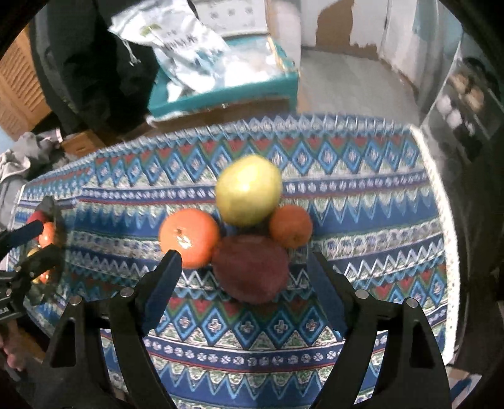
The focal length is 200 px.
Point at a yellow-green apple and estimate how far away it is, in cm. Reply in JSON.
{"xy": [249, 190], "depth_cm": 18.6}
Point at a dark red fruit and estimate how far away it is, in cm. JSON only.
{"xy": [250, 269], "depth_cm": 15.2}
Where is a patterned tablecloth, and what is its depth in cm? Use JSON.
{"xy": [362, 220], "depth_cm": 20.9}
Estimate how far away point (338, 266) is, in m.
0.195
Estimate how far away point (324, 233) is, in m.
0.214
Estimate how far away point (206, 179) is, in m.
0.257
